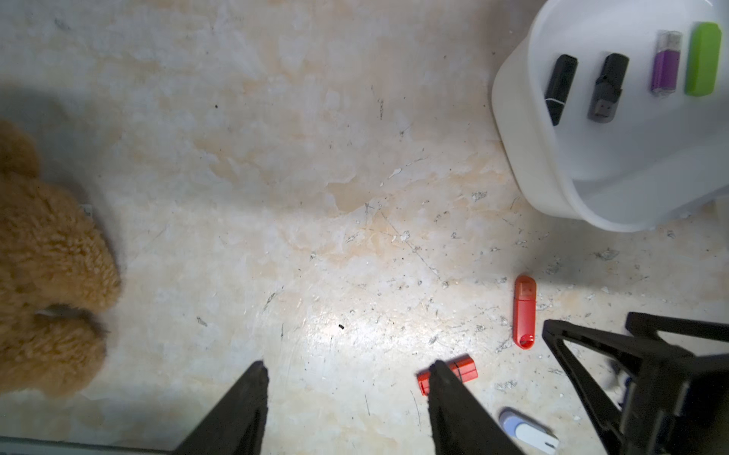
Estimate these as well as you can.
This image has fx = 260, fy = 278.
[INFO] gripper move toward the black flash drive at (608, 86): right 22 cm, up 9 cm, forward 19 cm
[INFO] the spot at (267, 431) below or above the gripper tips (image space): below
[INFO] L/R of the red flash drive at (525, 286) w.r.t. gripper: right
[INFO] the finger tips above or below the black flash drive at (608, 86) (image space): below
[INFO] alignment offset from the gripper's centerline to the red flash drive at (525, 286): right 16 cm, down 7 cm
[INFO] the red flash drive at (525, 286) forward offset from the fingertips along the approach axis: 13 cm
